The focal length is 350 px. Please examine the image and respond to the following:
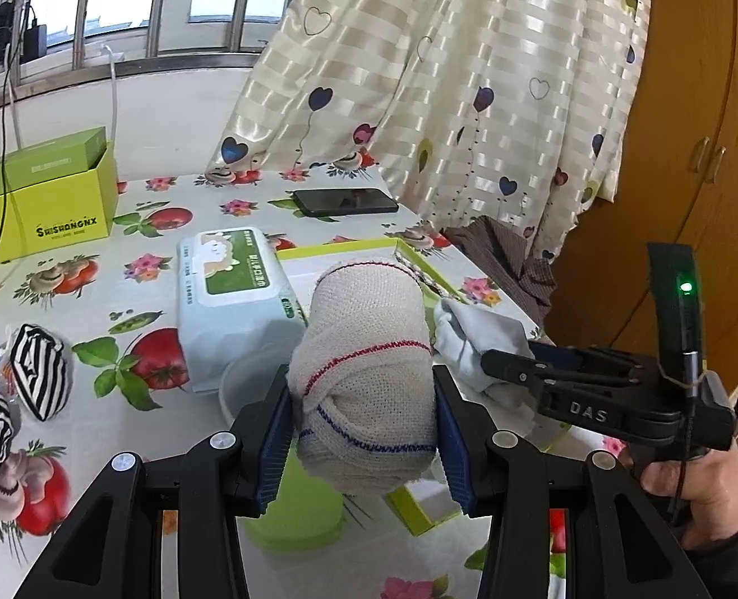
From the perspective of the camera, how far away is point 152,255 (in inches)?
12.76

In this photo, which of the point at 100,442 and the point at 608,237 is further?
the point at 608,237

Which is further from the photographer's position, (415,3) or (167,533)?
(415,3)

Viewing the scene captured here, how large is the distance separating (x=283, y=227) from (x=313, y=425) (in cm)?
36.0

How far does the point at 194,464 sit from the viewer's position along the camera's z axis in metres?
0.066

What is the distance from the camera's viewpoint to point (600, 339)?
2.723 feet

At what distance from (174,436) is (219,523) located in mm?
176

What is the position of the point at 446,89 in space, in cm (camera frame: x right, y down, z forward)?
(14.2, -37.7, 53.0)

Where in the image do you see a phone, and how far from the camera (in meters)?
(345, 202), 0.491 meters

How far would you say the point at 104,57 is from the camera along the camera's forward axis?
0.308 m

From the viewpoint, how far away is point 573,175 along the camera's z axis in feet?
2.315

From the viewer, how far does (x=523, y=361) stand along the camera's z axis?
0.199 m

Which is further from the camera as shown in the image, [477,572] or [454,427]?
[477,572]

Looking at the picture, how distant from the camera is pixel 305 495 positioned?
13.4 cm

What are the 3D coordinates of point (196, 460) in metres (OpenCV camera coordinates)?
(-0.040, 0.038, 0.067)

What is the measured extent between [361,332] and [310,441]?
0.037m

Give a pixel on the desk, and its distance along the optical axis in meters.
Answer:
[98, 303], 0.253 meters

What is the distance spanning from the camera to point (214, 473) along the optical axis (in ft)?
0.210

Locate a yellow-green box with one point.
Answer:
(34, 208)

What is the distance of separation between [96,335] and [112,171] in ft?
0.938
